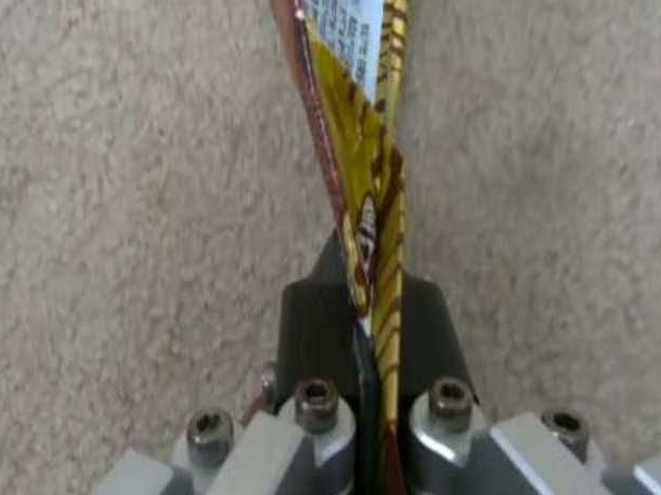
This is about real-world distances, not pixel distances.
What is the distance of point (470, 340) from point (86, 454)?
0.086 meters

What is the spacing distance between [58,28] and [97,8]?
0.038 feet

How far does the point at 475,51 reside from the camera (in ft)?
0.452

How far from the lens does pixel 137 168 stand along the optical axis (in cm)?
13.1

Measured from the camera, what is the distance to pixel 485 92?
13.4 cm

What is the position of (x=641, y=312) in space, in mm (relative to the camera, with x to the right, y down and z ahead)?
(68, 11, 116)

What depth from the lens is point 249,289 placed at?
0.397ft

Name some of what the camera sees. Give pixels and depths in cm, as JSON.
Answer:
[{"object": "wrapper", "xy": [372, 218], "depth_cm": 11.1}]

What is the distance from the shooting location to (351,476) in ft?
0.296

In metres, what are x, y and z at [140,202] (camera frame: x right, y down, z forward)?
(-0.047, -0.008, 0.128)

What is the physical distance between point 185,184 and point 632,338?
10.6cm

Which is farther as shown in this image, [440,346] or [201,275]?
[201,275]

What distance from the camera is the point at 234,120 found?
0.135 meters

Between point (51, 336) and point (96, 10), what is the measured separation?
0.234ft

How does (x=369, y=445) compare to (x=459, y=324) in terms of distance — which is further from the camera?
(x=459, y=324)

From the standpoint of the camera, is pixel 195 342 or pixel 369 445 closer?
pixel 369 445

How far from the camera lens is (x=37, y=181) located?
0.431ft

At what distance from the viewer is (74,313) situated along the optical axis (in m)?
0.121
